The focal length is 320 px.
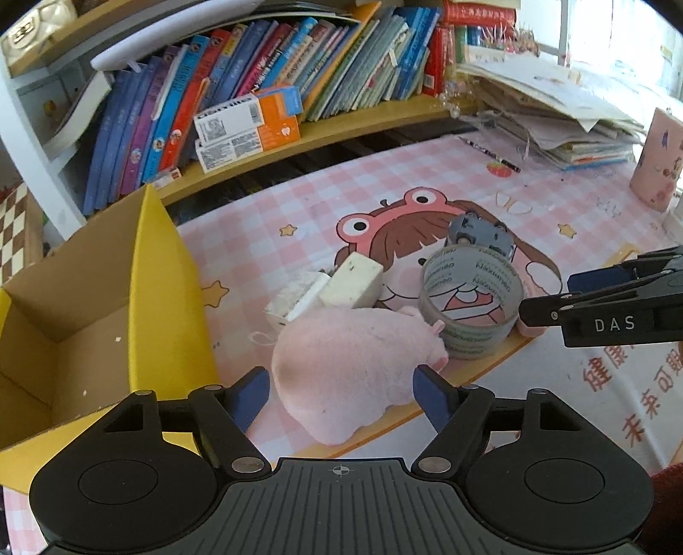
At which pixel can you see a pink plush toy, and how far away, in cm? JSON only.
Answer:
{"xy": [342, 367], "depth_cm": 16.5}

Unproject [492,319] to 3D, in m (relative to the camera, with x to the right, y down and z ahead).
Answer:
(0.127, 0.021, 0.249)

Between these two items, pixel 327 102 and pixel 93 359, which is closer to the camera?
pixel 93 359

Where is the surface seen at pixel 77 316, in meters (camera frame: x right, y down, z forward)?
(-0.315, 0.026, 0.279)

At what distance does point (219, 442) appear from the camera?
6.7 centimetres

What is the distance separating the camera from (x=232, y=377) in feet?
0.80

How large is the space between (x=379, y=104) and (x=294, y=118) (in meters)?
0.18

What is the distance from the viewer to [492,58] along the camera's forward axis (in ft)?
1.40

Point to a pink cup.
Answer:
[658, 162]

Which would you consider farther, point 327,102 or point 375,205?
point 327,102

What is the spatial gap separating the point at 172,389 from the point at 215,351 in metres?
0.12

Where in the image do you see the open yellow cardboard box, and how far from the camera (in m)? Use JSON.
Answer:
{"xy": [162, 278], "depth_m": 0.204}

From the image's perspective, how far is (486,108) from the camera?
1.499ft

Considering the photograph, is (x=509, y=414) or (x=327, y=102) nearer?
(x=509, y=414)

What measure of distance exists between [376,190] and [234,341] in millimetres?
247

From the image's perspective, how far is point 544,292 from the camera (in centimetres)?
25.6

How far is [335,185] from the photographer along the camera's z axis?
1.298ft

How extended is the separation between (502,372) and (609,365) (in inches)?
4.41

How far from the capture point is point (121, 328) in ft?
0.94

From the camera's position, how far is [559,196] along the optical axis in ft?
1.12
